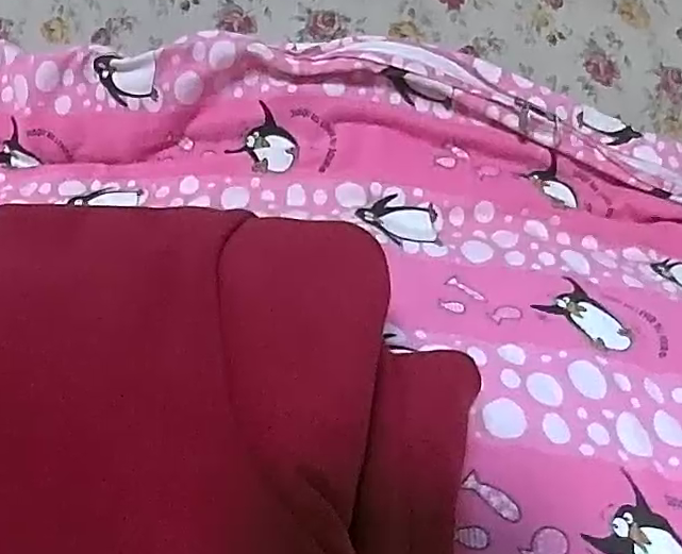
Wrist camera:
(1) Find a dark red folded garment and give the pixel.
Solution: 99,543
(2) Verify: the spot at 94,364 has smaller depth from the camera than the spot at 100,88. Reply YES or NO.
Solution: YES
